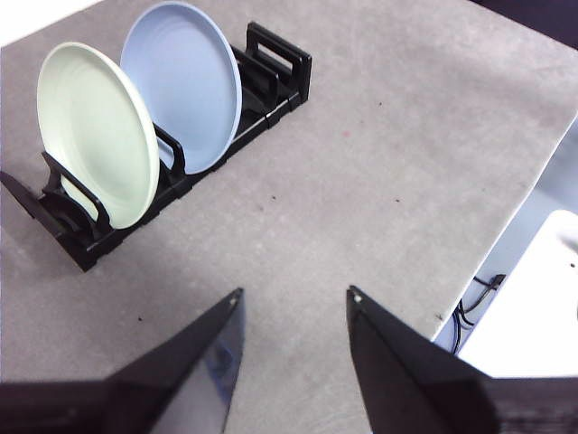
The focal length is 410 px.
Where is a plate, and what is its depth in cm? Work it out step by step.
Location: (97, 128)
Edges: (43, 63), (155, 192)
Size in pixels = sqrt((155 - 43)**2 + (192 - 63)**2) = 171 px
True size ~ 19.2 cm
Distance from the camera = focal length * true size / size in pixels = 410 * 19.2 / 171 = 46.0 cm
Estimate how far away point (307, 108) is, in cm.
63.7
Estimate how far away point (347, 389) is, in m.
0.420
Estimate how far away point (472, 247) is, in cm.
51.9
